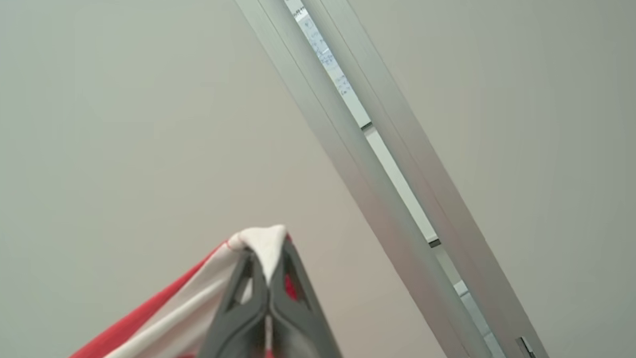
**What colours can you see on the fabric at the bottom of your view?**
Red and white

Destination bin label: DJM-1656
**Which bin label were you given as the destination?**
DJM-1656

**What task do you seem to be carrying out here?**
You seem to be handling a piece of cloth with your gripper.

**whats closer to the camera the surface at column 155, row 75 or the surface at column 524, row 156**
Of the two, the surface at column 155, row 75 and the surface at column 524, row 156, the one nearest the camera is the surface at column 524, row 156.

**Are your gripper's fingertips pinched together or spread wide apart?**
They are pinched together.

